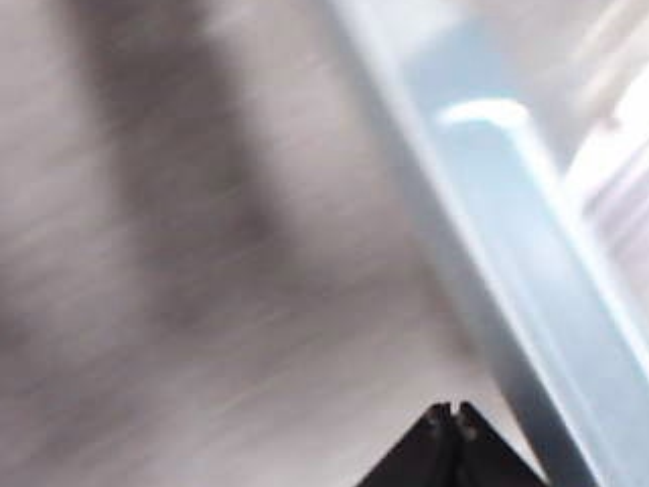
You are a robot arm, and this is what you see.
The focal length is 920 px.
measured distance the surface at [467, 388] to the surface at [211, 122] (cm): 9.0
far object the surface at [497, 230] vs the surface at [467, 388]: surface at [467, 388]
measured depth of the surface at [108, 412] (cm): 15.2
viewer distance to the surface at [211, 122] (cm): 18.0
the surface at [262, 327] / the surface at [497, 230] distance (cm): 5.2
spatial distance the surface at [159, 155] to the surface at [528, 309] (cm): 7.1
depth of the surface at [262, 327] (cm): 17.9
